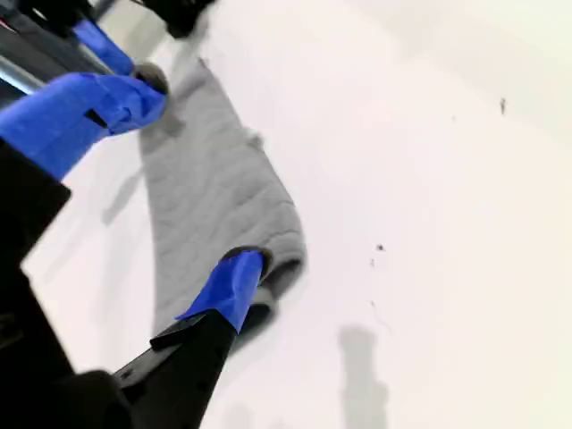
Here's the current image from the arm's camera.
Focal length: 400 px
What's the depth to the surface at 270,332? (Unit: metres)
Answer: 0.216 metres
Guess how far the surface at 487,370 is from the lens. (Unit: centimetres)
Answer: 14.4 centimetres
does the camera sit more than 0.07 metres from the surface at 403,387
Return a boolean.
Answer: true
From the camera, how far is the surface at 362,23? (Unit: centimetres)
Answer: 26.0 centimetres
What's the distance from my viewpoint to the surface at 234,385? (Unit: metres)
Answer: 0.218 metres
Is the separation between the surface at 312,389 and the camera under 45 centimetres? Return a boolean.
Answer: true
